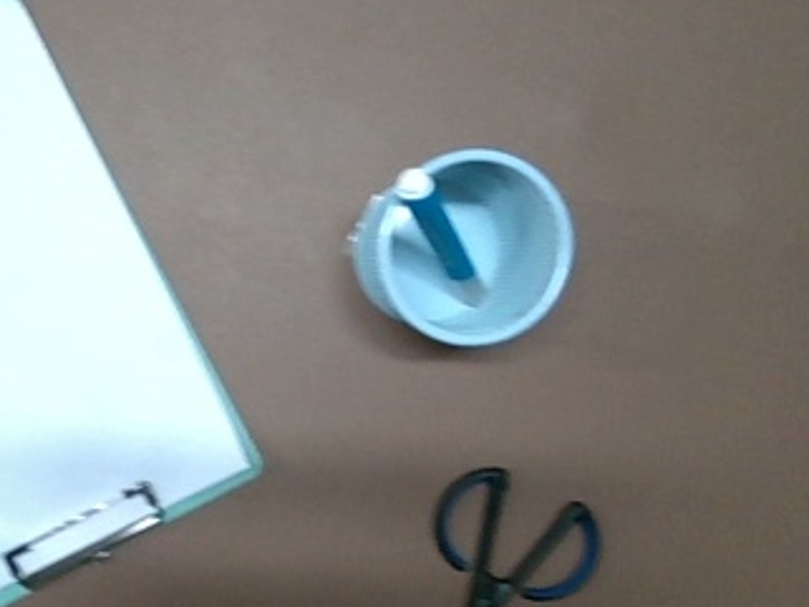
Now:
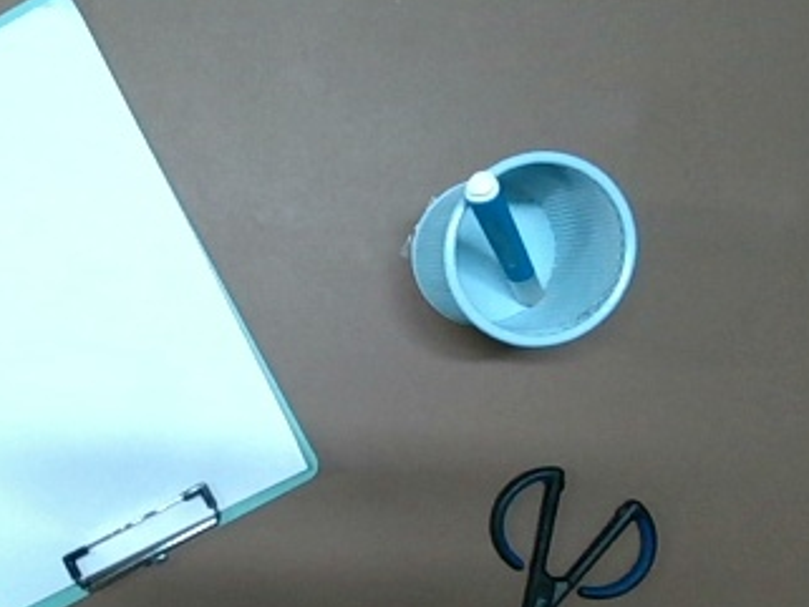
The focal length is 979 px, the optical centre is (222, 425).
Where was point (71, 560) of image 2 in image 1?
[11, 557]
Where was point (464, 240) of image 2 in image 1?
[403, 238]
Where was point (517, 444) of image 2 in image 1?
[461, 443]
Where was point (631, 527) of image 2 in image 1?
[575, 529]
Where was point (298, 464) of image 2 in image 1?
[240, 462]
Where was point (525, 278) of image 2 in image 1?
[466, 277]
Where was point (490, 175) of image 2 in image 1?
[422, 172]
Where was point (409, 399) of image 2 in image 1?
[352, 397]
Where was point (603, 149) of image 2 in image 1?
[543, 148]
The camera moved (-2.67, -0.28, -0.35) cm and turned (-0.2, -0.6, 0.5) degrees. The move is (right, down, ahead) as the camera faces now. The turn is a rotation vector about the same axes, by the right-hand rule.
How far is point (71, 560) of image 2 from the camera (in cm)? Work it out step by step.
Match in image 1: (11, 557)
Lens distortion: small
Corrected for the turn = (11, 557) rotated by (0.2, 0.6, -0.5) degrees = (23, 555)
Disparity in x = 23 - 71 = -48 px
Pixels from centre = 23 - 222 = -199 px
Depth = (focal length * move right - pixels from centre * move ahead) / disparity = (979 * (-2.67) - (-199) * (-0.35)) / (-48) = (-2613.93 - 69.65) / (-48) = -2683.58 / (-48) = 55.9 cm
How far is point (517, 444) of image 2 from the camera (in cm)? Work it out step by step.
Match in image 1: (461, 443)
Lens distortion: small
Corrected for the turn = (461, 443) rotated by (0.2, 0.6, -0.5) degrees = (472, 437)
Disparity in x = 472 - 517 = -45 px
Pixels from centre = 472 - 222 = 250 px
Depth = (focal length * move right - pixels from centre * move ahead) / disparity = (979 * (-2.67) - 250 * (-0.35)) / (-45) = (-2613.93 - (-87.5)) / (-45) = -2526.43 / (-45) = 56.1 cm
